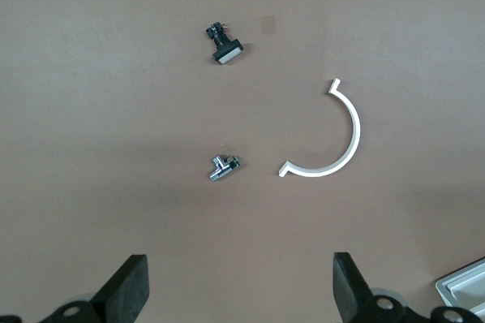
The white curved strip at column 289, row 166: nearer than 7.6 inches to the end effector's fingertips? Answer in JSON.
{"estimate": false}
